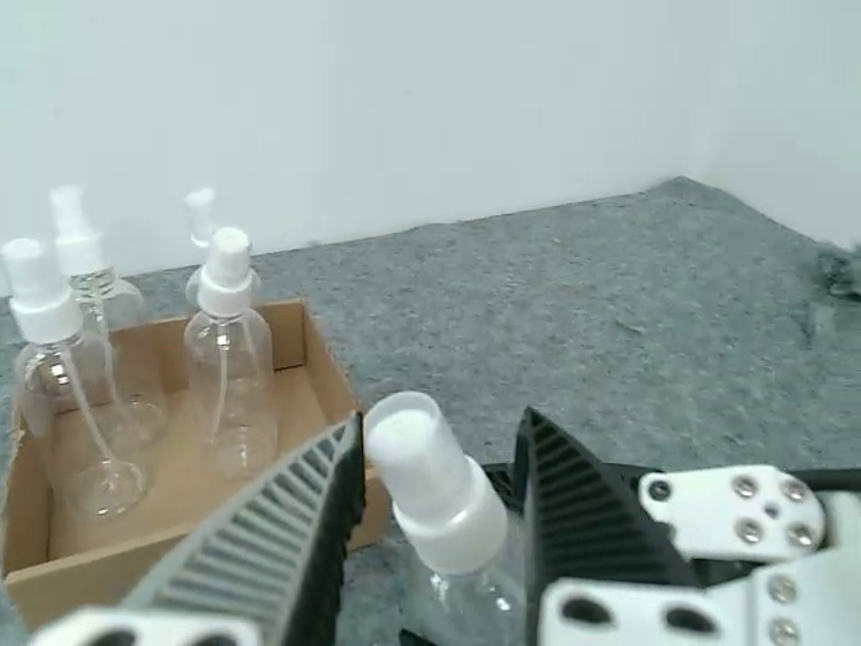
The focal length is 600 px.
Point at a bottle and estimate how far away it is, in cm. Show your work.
Position in the image: (229, 337)
Endpoints: (189, 357), (271, 348)
Size in pixels = sqrt((271 - 189)**2 + (357 - 348)**2) = 82 px
Physical size ~ 4.0 cm
Depth = focal length * physical size / size in pixels = 600 * 4.0 / 82 = 29.3 cm
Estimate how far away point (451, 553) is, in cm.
13.6
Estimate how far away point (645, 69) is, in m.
0.642
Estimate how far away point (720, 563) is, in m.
0.142
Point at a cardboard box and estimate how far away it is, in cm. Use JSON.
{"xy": [67, 561], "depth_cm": 23.4}
